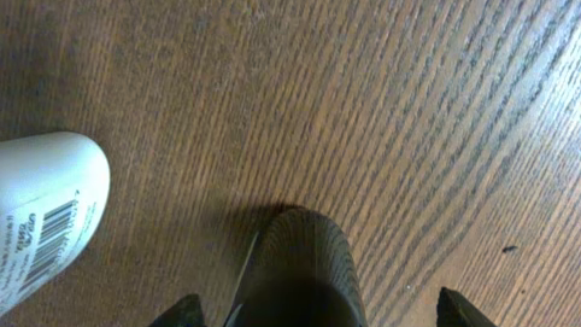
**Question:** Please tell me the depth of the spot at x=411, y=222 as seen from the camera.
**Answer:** About 5.2 inches from the camera.

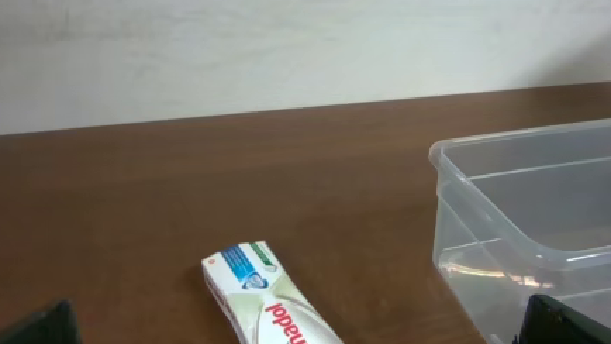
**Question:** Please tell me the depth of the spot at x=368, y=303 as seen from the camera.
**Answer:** About 13.1 inches from the camera.

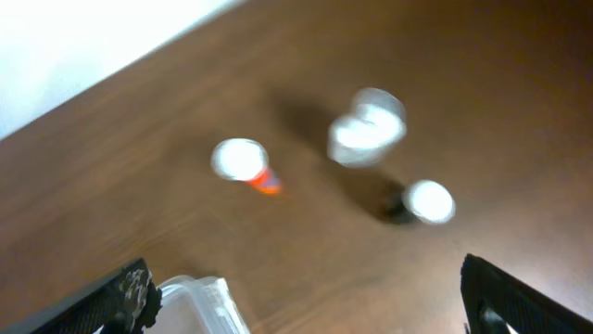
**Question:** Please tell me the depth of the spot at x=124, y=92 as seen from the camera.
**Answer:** About 16.8 inches from the camera.

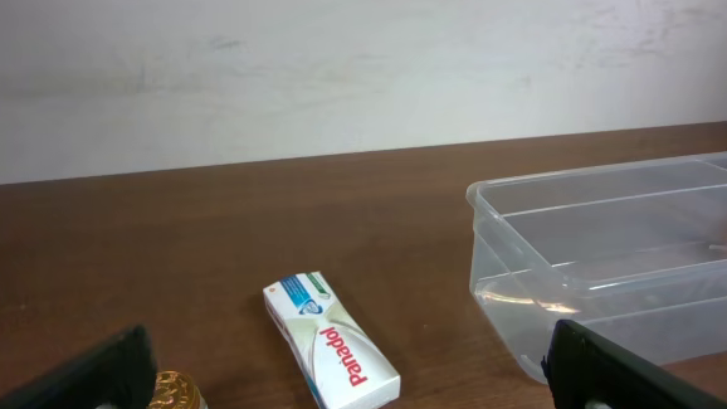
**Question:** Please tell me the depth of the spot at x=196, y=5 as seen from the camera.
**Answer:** About 19.5 inches from the camera.

